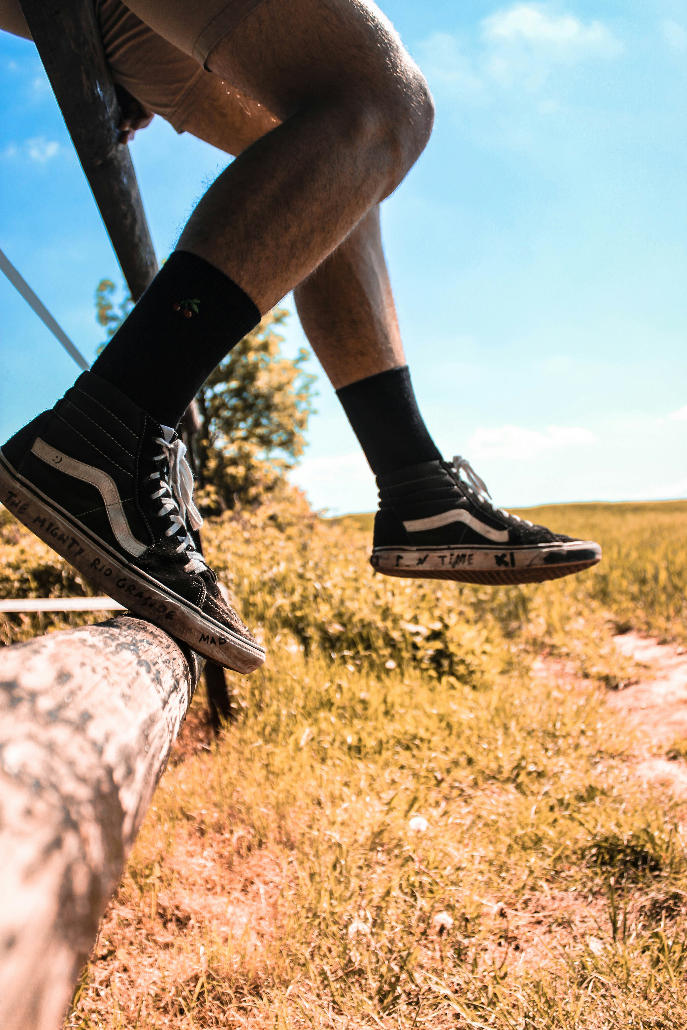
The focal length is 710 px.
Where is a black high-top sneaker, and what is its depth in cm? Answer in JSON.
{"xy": [465, 531], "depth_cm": 97.8}
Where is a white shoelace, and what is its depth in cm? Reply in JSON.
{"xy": [179, 501], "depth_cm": 71.4}
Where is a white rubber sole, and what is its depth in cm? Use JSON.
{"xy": [487, 562], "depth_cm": 97.2}
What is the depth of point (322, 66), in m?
0.649
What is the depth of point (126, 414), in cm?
62.6
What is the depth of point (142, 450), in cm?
64.0
